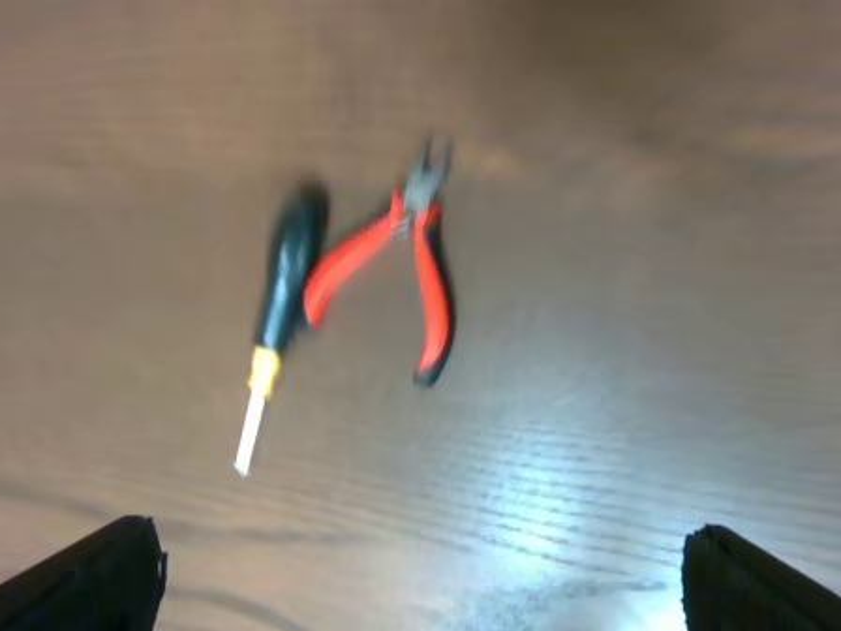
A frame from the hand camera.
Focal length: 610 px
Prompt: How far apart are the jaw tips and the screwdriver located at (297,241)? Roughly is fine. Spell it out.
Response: Twenty-one centimetres

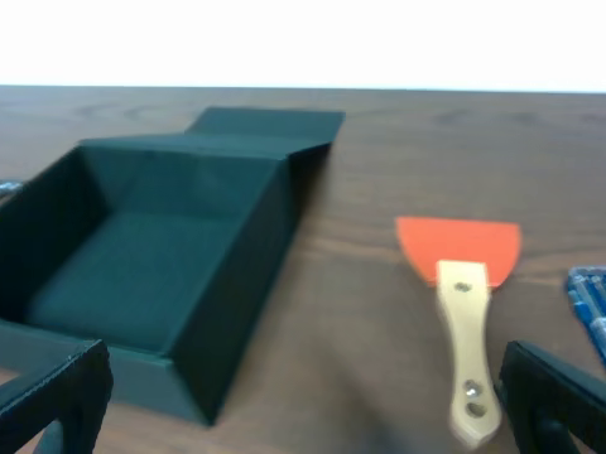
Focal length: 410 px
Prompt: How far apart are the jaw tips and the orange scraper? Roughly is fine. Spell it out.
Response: Twenty-five centimetres

